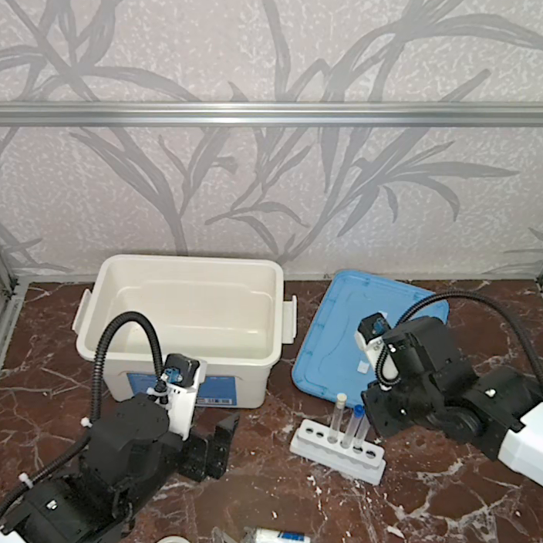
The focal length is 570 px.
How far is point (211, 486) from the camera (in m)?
0.945
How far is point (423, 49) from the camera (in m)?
0.914
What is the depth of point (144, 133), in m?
1.026
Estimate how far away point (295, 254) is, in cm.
125.0
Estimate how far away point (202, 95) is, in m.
0.972
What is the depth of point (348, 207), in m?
1.160
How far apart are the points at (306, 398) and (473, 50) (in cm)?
64.8
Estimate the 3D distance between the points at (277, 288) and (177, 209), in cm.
30.7
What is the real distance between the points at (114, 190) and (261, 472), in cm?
61.3
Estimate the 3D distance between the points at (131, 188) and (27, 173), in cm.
19.5
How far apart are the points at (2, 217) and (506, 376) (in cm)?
100.1
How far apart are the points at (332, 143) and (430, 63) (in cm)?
20.8
